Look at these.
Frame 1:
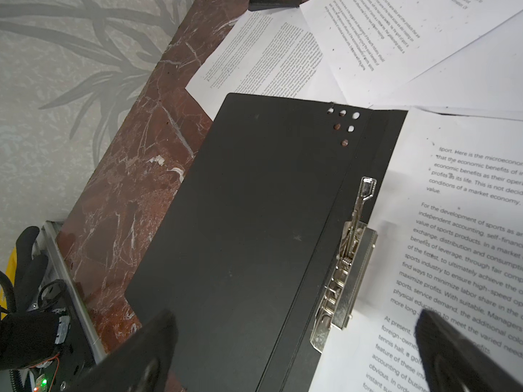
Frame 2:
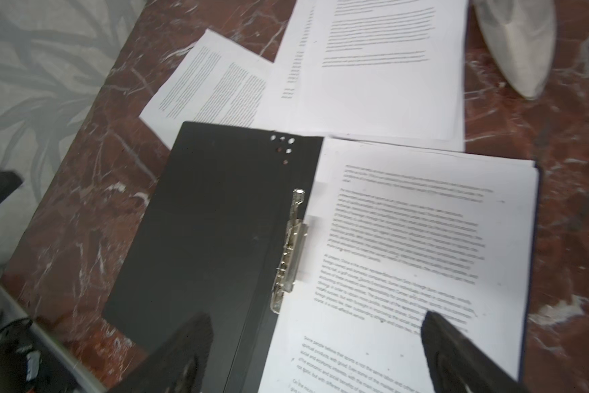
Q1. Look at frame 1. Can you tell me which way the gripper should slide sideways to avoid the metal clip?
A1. left

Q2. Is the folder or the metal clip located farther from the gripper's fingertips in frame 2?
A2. the folder

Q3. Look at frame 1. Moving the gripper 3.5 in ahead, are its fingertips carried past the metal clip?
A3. yes

